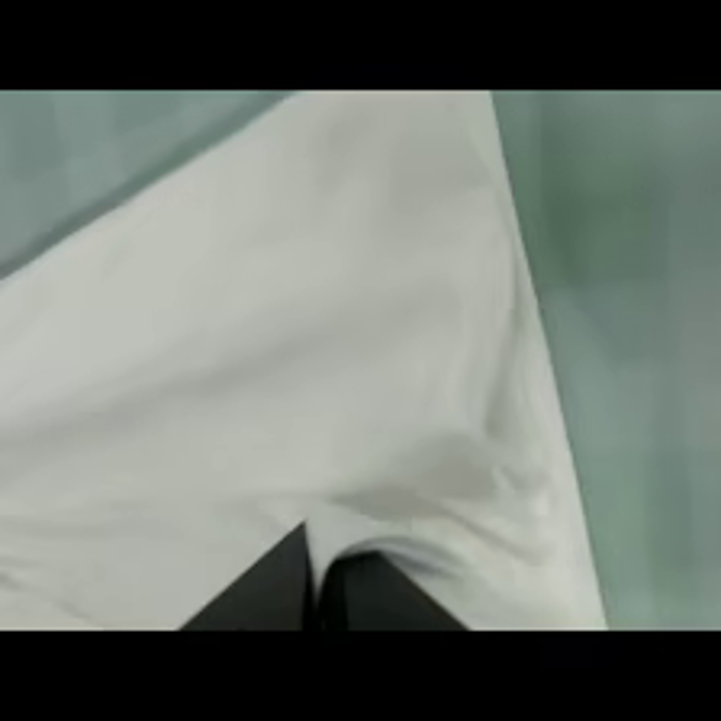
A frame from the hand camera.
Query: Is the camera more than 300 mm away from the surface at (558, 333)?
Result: No.
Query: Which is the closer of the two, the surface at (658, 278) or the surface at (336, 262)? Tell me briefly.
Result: the surface at (658, 278)
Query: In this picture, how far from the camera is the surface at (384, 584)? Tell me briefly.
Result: Maybe 151 mm.
